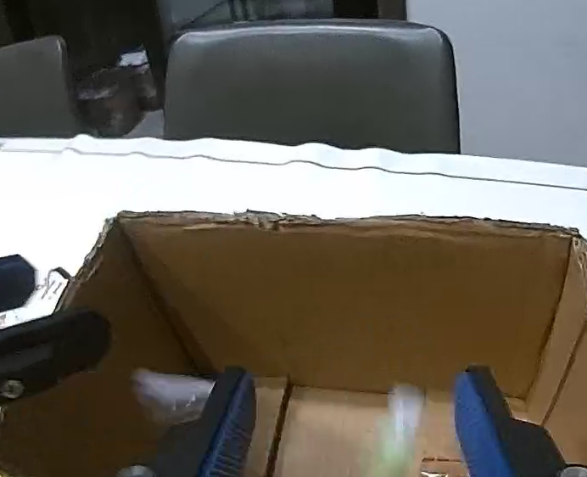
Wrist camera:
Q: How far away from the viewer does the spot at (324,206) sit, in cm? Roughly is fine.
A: 49 cm
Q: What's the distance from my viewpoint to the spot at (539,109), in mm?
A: 1208 mm
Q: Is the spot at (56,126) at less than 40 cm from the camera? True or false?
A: false
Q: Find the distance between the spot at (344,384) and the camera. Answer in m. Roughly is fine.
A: 0.32 m
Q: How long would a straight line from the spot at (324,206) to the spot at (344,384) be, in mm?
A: 210 mm
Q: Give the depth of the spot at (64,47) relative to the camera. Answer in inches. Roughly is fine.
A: 31 in
